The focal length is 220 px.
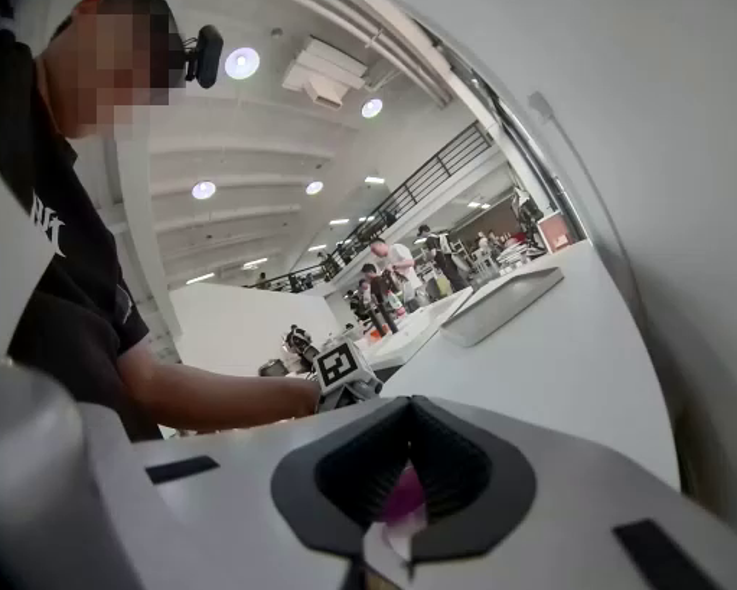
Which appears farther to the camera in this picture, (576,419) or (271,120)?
(271,120)

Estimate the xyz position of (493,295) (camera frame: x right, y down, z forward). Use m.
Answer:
(0.484, 0.001, 0.751)

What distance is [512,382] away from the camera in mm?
285

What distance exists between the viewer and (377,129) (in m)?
5.07

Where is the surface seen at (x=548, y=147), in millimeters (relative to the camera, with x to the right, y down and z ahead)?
(757, -656, 628)

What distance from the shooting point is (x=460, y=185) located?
467.9cm

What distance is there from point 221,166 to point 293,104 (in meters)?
2.01

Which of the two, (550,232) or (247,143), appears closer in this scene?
(550,232)

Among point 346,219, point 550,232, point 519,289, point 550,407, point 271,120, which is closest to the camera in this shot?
point 550,407

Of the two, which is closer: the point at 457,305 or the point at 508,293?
the point at 508,293

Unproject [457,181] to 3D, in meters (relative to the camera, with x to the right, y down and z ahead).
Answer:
(2.137, -2.860, 4.684)

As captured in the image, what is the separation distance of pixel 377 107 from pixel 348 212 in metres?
3.02

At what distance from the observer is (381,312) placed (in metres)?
1.26

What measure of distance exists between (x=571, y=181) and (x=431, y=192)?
199.22 inches

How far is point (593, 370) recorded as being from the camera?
0.18m

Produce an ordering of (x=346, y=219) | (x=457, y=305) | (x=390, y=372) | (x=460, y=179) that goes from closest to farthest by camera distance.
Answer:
1. (x=390, y=372)
2. (x=457, y=305)
3. (x=460, y=179)
4. (x=346, y=219)

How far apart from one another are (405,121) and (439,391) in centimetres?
647.6

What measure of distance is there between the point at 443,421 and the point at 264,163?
6.19m

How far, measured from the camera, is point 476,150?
4.21 m

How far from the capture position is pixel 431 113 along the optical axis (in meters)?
4.37

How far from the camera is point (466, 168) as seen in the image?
4.43 metres

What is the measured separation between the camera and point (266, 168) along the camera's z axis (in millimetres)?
4821

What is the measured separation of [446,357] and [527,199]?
400.1 cm
